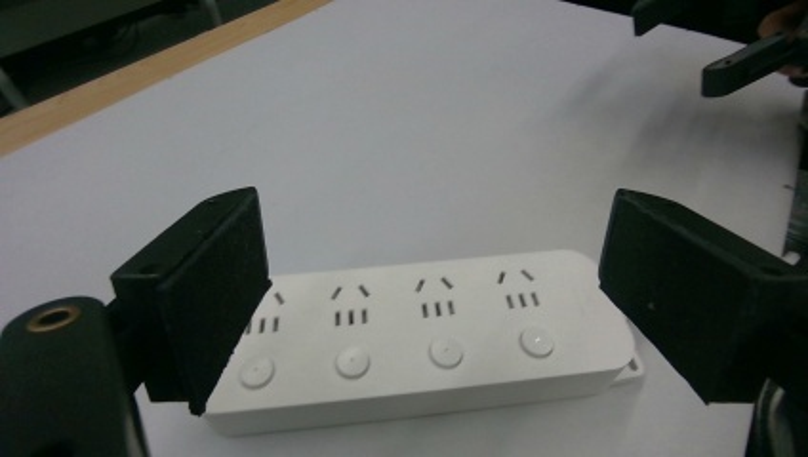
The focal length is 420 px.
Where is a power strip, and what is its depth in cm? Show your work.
Position in the image: (414, 339)
Endpoints: (410, 266), (426, 413)
Span in pixels = √((426 − 410)² + (413 − 266)²) = 148 px
Real span ≈ 7.2 cm
Depth = focal length × real span / span in pixels = 420 × 7.2 / 148 = 20.4 cm
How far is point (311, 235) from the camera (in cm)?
27.6
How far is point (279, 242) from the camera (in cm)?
27.3
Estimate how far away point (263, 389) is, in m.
0.177
